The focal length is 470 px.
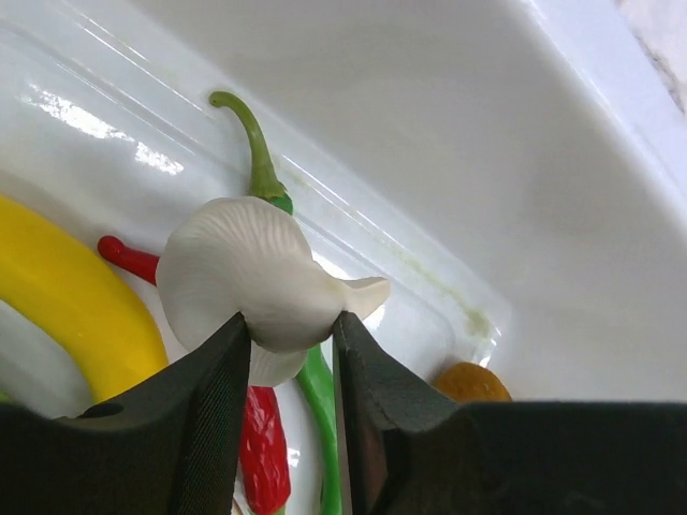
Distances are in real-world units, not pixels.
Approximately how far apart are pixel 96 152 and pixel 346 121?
0.11m

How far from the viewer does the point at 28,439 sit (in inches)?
1.28

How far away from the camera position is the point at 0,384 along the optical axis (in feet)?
0.59

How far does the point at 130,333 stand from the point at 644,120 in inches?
7.24

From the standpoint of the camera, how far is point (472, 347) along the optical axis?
1.034 ft

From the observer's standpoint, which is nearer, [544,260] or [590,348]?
[544,260]

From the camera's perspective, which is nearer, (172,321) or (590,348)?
(172,321)

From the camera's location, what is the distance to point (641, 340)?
242 millimetres

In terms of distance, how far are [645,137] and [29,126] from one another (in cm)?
21.1

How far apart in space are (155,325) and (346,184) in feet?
0.39

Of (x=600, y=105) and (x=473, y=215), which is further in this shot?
(x=473, y=215)

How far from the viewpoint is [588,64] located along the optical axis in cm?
11.5

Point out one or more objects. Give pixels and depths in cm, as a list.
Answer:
- green chilli (320, 392): 24.3 cm
- yellow banana (16, 263): 15.4 cm
- red chilli (263, 429): 22.1 cm
- white garlic-shaped toy (252, 267): 13.6 cm

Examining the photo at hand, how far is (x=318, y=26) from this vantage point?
147 mm

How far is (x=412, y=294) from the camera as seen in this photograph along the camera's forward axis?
283mm

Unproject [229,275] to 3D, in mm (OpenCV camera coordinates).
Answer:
(-34, 5, 137)

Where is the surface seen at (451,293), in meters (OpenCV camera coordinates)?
(0.067, 0.023, 0.298)

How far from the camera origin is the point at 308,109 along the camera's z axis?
0.20 meters
